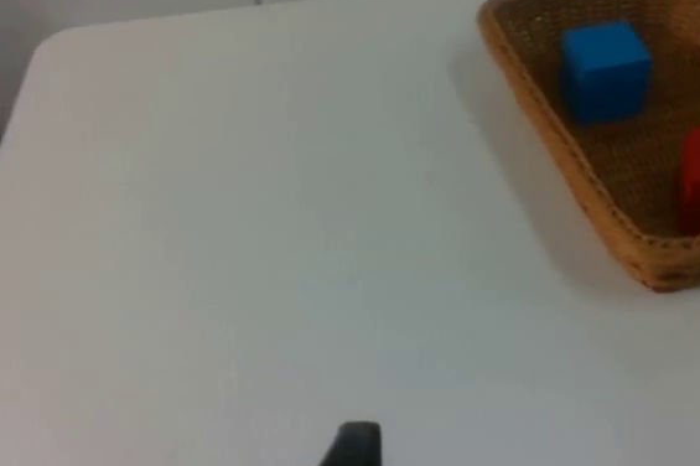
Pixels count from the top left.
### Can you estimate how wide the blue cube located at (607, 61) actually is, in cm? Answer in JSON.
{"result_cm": 6.6}

